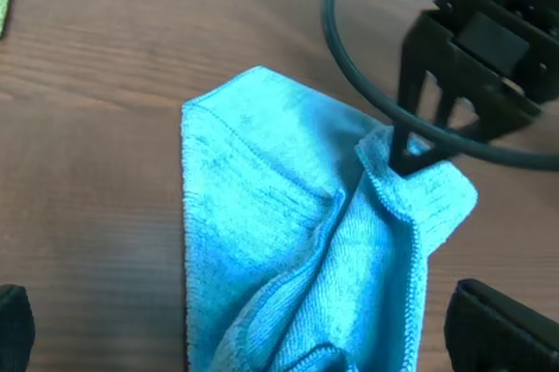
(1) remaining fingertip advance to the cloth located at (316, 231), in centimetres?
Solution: 16.0 cm
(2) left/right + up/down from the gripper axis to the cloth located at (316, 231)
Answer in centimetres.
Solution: right 5.3 cm, down 10.1 cm
